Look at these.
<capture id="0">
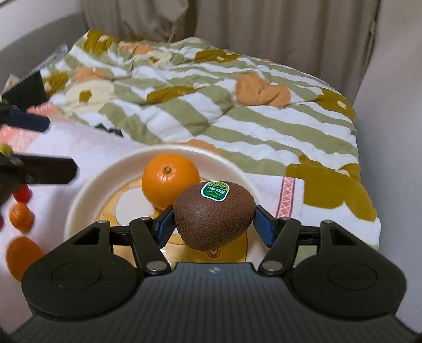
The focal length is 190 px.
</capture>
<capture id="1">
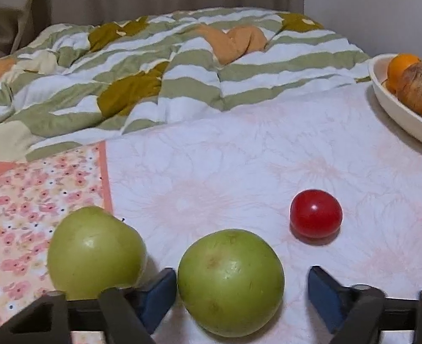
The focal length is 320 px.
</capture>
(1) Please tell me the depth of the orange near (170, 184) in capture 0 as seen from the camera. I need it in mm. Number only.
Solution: 175
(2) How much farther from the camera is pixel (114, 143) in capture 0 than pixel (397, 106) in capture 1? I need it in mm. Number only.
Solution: 40
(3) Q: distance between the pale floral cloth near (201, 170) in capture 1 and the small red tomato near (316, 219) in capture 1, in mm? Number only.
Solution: 96
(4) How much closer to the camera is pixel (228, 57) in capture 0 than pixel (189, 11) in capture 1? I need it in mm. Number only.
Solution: 174
